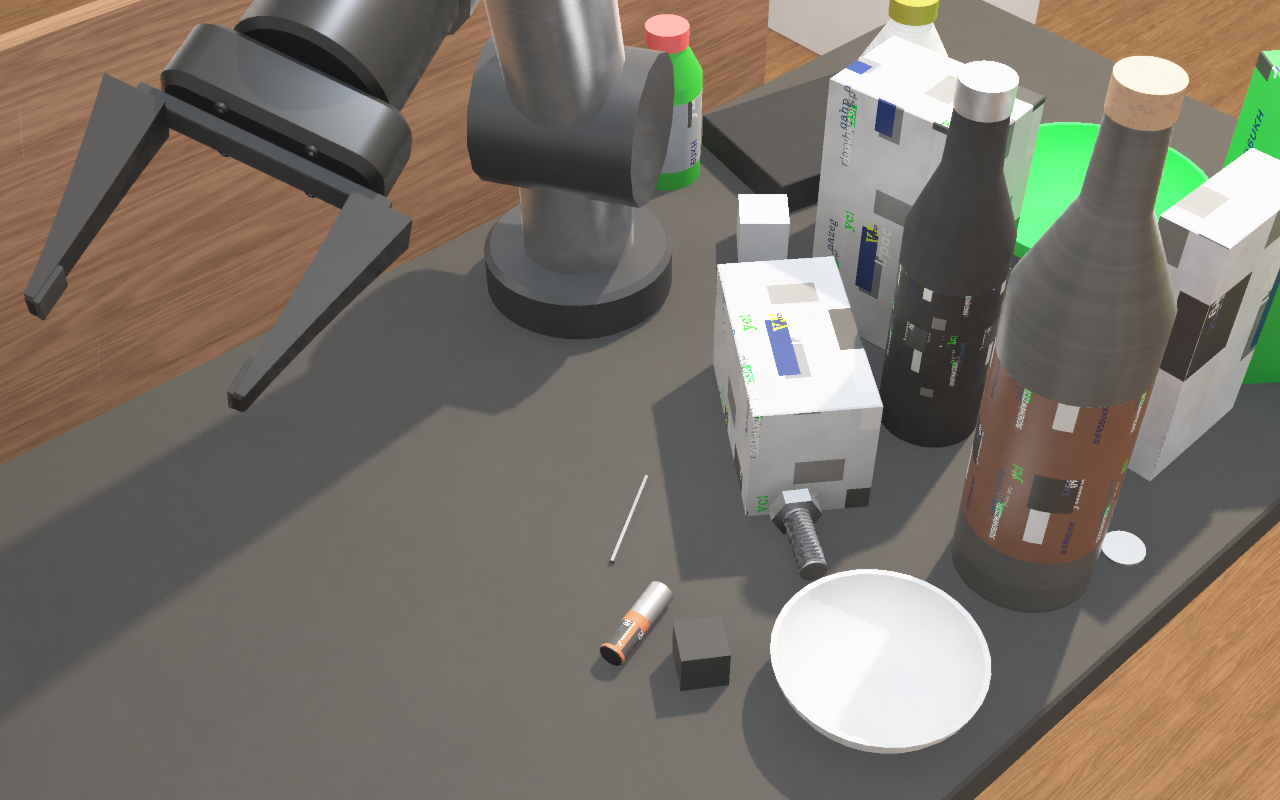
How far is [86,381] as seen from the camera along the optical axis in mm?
1161

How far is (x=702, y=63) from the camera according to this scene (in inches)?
57.53

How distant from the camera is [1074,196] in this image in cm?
104.4

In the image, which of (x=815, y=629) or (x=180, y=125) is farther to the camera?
(x=815, y=629)

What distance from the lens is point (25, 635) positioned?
77.2 cm

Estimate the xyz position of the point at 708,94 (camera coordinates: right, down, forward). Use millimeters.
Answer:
(69, -308, 1493)

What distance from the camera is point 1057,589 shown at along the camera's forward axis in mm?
769

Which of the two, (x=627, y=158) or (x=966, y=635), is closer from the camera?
(x=966, y=635)

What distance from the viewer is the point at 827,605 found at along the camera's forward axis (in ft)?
2.505

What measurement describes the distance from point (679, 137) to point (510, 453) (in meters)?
0.287

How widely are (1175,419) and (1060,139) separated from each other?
11.81 inches

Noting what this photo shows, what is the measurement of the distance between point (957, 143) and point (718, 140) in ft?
1.138

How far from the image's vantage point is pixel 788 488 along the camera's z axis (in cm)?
81.8

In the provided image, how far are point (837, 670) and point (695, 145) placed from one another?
17.21 inches

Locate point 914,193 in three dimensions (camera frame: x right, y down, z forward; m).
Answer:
(0.157, -0.118, 0.845)

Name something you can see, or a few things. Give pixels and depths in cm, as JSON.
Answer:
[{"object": "battery", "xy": [636, 623], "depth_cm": 76.0}]

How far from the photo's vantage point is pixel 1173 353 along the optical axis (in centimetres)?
79.1

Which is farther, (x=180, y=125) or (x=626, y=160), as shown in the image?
(x=626, y=160)
